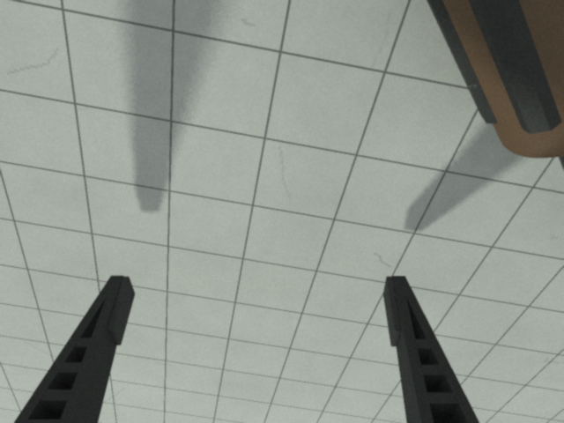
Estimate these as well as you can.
| shallower of the point at (137, 139) and the screwdriver at (511, 67) | The screwdriver at (511, 67) |
| the point at (499, 351) observed depth | 16.5 cm |
| the point at (529, 173) depth value | 11.5 cm |
| distance camera to the point at (77, 186) | 12.8 cm |
